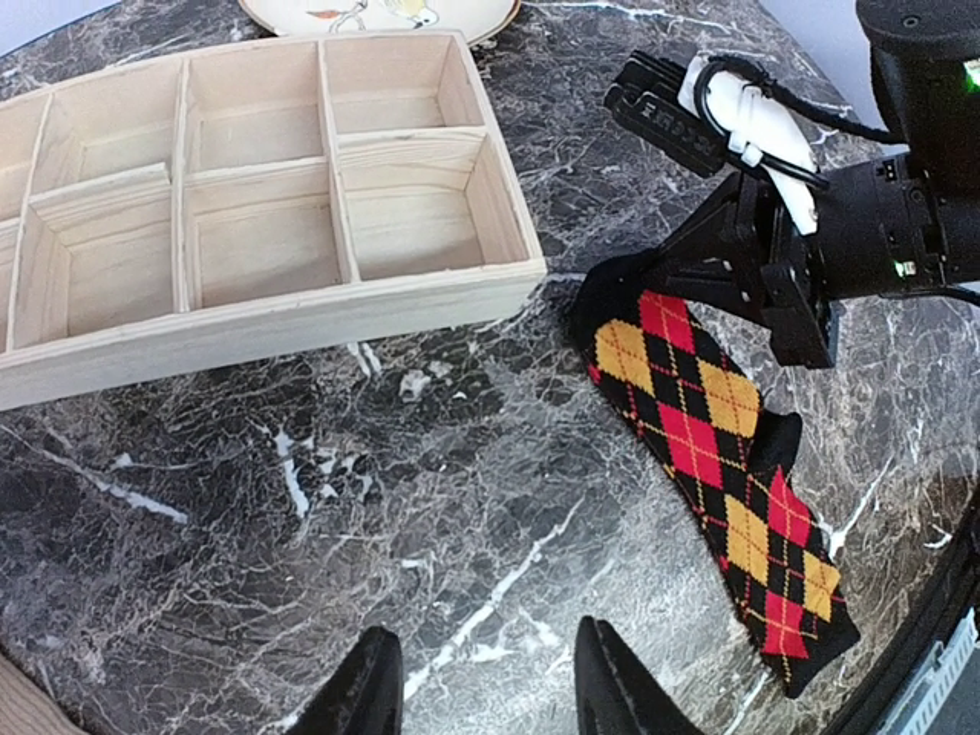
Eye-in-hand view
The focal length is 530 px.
From the middle of the image, which direction, left or right, should a sideways sweep go so that it meets the argyle sock @ (654, 363) on its way to the border?
right

To centre the argyle sock @ (654, 363), which direction would be counterproductive to pan, left or right?
left

